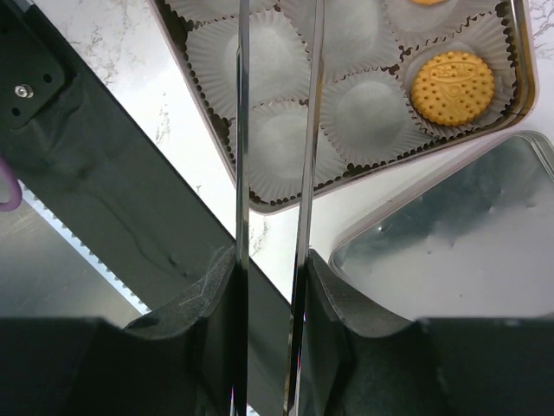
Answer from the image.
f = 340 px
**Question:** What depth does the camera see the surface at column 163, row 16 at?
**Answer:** 20.6 cm

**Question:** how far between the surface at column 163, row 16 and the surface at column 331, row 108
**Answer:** 12.2 cm

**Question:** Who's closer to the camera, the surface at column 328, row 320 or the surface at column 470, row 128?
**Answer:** the surface at column 328, row 320

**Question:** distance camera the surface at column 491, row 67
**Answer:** 21.0 cm

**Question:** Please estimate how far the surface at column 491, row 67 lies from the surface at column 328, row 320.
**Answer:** 21.5 cm

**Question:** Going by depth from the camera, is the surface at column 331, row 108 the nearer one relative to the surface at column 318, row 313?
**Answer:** no

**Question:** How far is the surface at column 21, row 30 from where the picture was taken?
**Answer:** 23.7 cm

